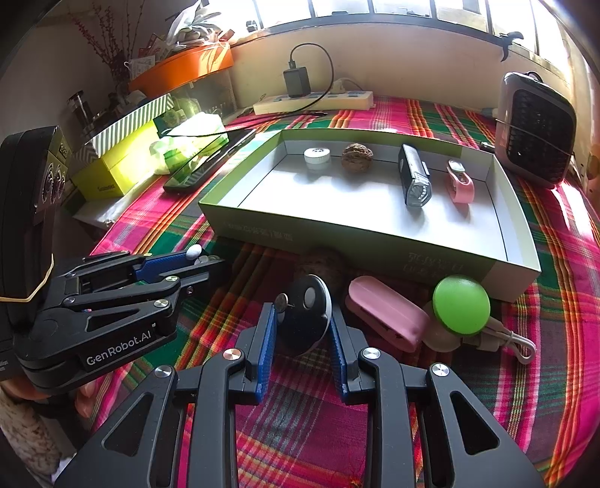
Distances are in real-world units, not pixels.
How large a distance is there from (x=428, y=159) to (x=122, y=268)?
0.937 feet

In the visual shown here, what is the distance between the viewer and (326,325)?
0.322 ft

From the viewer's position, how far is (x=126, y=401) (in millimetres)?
46

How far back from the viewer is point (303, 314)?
107mm

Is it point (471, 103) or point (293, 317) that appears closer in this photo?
point (293, 317)

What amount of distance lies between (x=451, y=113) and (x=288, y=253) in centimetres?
46.2

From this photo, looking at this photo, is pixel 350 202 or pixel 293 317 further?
pixel 350 202

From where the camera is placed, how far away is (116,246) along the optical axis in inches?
9.18

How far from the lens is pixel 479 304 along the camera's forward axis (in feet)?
0.278

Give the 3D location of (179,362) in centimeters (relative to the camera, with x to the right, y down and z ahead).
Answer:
(-7.9, 7.4, 12.6)

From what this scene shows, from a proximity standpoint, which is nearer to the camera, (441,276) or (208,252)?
(441,276)

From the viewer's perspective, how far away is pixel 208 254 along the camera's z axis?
0.581ft

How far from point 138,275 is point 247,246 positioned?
8.8cm

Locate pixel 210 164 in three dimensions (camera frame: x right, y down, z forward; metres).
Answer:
(-0.124, -0.122, 0.292)

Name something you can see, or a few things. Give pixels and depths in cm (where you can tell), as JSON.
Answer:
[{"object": "yellow box", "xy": [116, 169], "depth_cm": 30.8}, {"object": "black round disc", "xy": [306, 315], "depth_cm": 10.6}, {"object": "shallow green box", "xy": [375, 258], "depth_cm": 13.1}, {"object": "small heater", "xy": [534, 127]}, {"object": "pink case", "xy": [386, 311], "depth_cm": 10.3}, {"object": "pink clip", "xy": [459, 182], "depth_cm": 15.3}]

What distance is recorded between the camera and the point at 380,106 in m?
0.375

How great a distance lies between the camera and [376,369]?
6.9cm
